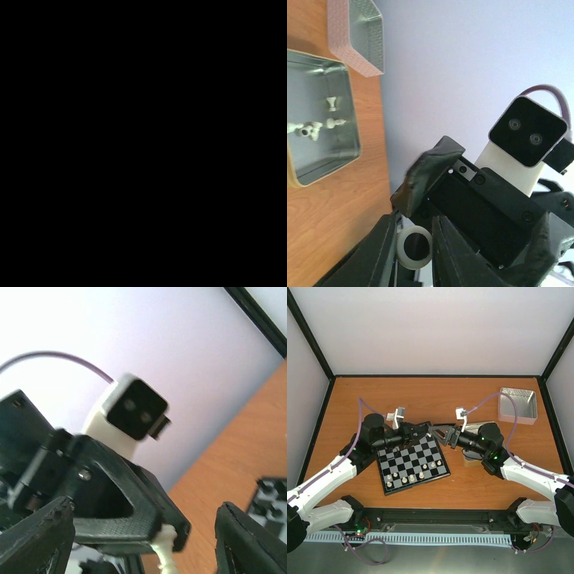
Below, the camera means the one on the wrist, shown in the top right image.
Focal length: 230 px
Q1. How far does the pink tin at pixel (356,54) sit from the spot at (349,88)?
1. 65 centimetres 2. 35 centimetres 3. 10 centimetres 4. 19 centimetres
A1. 3

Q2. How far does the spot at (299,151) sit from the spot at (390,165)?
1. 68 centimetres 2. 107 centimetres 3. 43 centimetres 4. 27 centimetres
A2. 3

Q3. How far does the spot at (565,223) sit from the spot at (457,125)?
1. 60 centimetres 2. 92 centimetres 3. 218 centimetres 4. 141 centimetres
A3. 1

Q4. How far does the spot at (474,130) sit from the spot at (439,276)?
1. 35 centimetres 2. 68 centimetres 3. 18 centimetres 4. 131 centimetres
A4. 2

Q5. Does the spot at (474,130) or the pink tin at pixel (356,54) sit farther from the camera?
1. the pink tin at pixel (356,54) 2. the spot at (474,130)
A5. 2

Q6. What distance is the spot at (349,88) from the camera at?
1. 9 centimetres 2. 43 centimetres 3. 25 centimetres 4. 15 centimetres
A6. 2

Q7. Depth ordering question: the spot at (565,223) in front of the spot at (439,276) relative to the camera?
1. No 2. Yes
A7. 1

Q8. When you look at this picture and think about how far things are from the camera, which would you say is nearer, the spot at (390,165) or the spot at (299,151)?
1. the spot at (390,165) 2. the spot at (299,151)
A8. 2

